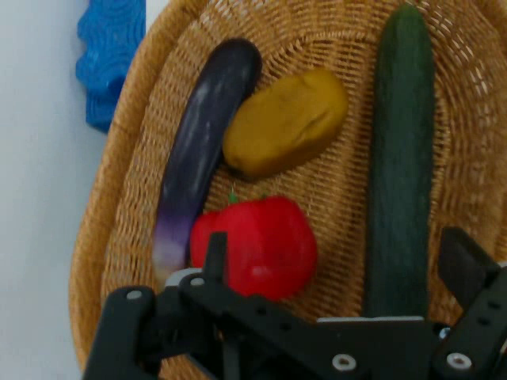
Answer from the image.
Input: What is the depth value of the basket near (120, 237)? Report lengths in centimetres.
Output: 34.7 centimetres.
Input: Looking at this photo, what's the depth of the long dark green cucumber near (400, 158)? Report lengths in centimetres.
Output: 28.5 centimetres.
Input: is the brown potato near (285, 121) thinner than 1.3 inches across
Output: No.
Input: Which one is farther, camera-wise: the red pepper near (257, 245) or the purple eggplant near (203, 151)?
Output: The purple eggplant.
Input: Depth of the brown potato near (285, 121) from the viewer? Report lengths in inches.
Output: 12.1 inches.
